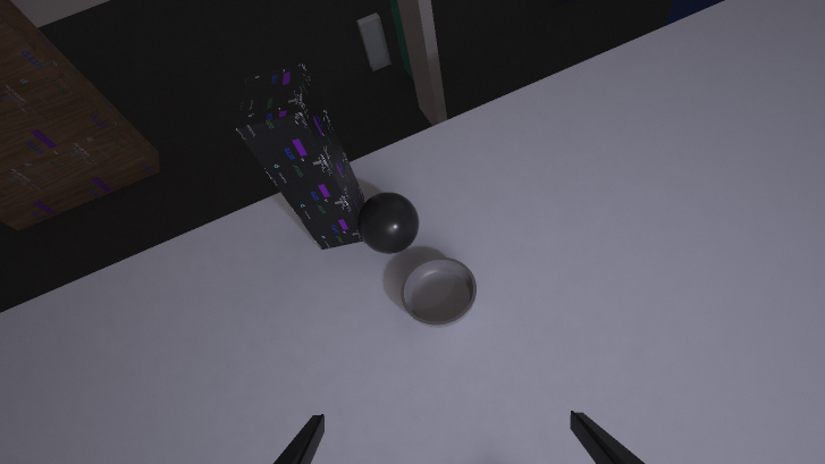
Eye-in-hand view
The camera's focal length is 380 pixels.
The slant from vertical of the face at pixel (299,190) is 0°.
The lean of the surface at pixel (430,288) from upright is 90°.
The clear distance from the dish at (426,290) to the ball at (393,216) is 2.5 cm.
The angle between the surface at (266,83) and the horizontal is 0°.
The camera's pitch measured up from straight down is 38°.
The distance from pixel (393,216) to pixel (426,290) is 8.4 cm.
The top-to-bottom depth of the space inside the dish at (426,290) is 1.6 cm.
